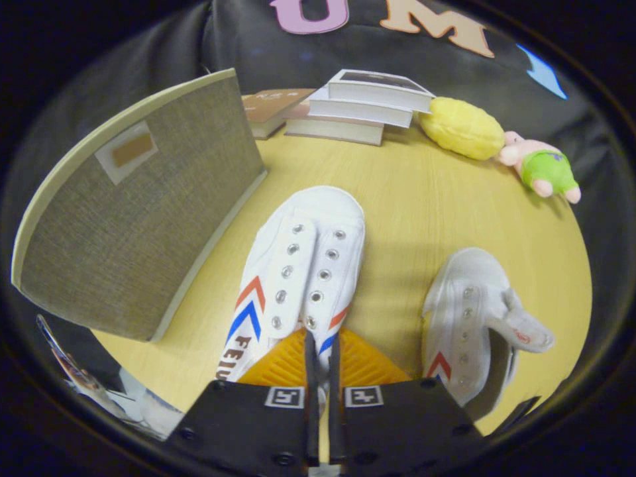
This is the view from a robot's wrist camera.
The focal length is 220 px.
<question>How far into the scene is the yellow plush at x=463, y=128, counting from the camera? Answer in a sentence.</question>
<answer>Seen from the camera, the yellow plush at x=463, y=128 lies at a depth of 9.8in.</answer>
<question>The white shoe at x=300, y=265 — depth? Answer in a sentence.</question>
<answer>From the lens, the white shoe at x=300, y=265 is about 5.6in away.</answer>
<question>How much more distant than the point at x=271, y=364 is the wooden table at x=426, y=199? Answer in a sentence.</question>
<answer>The difference in camera distance, the wooden table at x=426, y=199 minus the point at x=271, y=364, is 6.1in.</answer>
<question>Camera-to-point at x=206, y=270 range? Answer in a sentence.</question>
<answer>From where the picture was taken, the point at x=206, y=270 is about 7.8in away.</answer>
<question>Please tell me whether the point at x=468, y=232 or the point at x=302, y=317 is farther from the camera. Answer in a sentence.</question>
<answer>Depth comparison of the point at x=468, y=232 and the point at x=302, y=317: the farther is the point at x=468, y=232.</answer>
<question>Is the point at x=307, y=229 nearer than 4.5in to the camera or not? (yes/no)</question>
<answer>No</answer>
